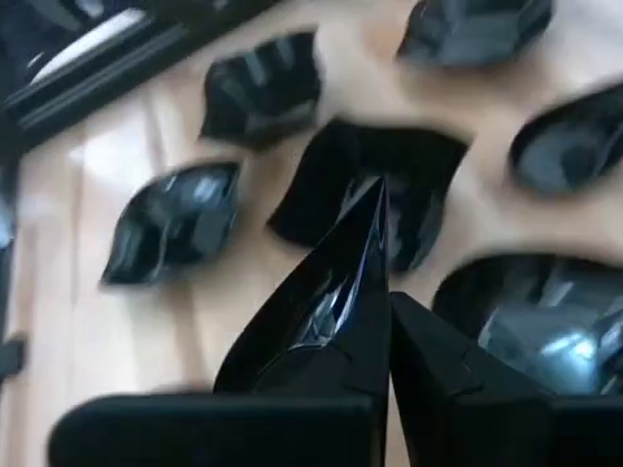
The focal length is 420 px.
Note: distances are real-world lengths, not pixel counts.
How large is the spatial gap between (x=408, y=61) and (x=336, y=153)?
0.278 feet

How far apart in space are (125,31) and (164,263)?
27.5cm

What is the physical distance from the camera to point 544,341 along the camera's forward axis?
0.484 feet

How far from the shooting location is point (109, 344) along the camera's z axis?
0.272 metres

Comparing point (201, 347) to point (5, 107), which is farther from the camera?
point (5, 107)

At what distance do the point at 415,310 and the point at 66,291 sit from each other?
11.67 inches

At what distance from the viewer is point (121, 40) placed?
16.24 inches

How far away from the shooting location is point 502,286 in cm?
16.4

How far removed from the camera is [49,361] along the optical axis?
11.23 inches

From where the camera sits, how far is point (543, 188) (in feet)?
0.662

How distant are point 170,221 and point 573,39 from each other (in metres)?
0.269

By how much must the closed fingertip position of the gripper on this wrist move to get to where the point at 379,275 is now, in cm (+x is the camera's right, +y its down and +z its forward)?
(-0.1, -0.7, 0.8)

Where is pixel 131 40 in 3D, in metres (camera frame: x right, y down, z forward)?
(-0.168, -0.182, 0.410)

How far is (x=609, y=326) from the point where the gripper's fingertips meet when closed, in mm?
97

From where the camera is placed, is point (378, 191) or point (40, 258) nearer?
point (378, 191)

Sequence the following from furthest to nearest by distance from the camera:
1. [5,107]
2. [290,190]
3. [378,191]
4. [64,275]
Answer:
[5,107] > [64,275] > [290,190] > [378,191]

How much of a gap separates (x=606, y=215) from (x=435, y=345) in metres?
0.166

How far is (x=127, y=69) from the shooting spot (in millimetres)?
404

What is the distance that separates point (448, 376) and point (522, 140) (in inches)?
7.28

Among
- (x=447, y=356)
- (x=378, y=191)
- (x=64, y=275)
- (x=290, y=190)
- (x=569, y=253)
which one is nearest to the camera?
(x=447, y=356)

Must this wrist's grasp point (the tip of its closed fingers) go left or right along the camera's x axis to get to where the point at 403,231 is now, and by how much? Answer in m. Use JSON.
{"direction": "right", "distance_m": 0.025}

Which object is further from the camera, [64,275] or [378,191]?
[64,275]

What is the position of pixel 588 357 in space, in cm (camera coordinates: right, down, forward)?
(9.8, 4.4, 13.9)

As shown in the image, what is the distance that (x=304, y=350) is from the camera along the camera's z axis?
0.115 m

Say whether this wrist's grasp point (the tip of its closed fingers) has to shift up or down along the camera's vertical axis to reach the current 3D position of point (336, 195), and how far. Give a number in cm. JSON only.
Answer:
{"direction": "up", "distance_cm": 4.0}

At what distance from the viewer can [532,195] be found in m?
0.205

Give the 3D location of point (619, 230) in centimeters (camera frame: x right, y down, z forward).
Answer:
(14.2, -0.1, 18.1)
